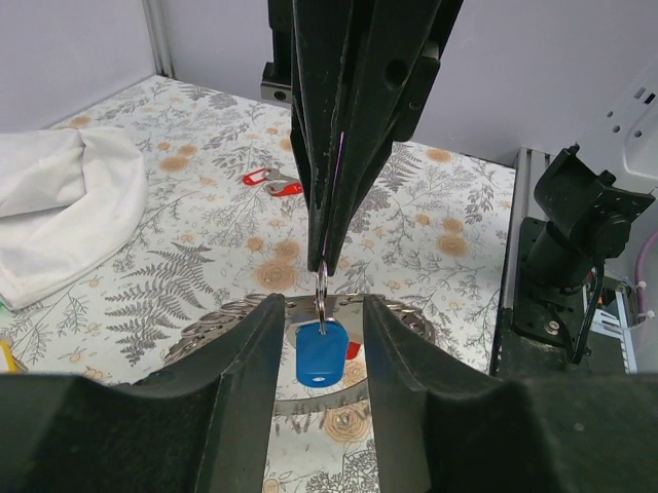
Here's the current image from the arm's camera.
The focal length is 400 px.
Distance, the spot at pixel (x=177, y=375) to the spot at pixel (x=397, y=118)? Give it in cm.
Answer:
14.7 centimetres
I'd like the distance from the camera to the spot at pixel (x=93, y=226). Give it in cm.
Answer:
44.9 centimetres
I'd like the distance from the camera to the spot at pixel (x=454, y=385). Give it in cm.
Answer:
7.1 centimetres
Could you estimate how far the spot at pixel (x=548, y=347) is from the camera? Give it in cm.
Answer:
39.6 centimetres
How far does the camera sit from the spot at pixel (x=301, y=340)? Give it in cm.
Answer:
16.7 centimetres
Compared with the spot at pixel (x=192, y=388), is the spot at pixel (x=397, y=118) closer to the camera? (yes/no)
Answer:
no
